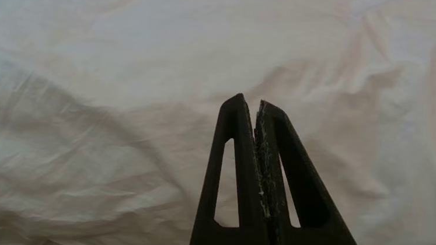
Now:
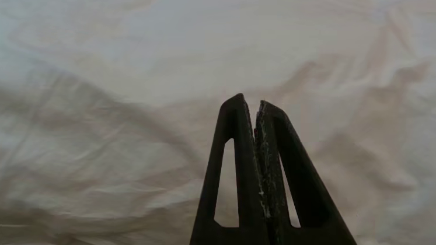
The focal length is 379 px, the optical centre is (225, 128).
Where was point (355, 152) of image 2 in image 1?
[326, 159]
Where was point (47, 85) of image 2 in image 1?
[16, 88]
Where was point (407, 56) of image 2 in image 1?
[380, 61]
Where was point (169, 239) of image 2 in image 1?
[141, 243]
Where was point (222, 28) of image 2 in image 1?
[194, 32]
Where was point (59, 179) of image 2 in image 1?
[28, 182]
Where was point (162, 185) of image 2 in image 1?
[131, 189]
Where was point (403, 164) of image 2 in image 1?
[375, 172]
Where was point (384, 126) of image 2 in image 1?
[356, 132]
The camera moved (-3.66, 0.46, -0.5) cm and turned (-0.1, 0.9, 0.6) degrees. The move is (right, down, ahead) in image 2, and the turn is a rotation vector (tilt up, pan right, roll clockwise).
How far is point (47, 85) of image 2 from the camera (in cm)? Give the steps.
In image 1: (16, 88)
Lens distortion: small
Corrected for the turn = (16, 88) rotated by (0.1, -0.9, -0.6) degrees = (8, 89)
Shift in x = 8 − 47 = -39 px
Pixels from centre = 8 − 225 = -217 px
Depth = (focal length × move right − pixels from centre × move ahead) / shift = (379 × (-3.66) − (-217) × (-0.5)) / (-39) = (-1387.14 − 108.5) / (-39) = -1495.64 / (-39) = 38.3 cm
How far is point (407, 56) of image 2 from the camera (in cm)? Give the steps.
In image 1: (380, 61)
Lens distortion: small
Corrected for the turn = (380, 61) rotated by (0.1, -0.9, -0.6) degrees = (372, 59)
Shift in x = 372 − 407 = -35 px
Pixels from centre = 372 − 225 = 147 px
Depth = (focal length × move right − pixels from centre × move ahead) / shift = (379 × (-3.66) − 147 × (-0.5)) / (-35) = (-1387.14 − (-73.5)) / (-35) = -1313.64 / (-35) = 37.5 cm
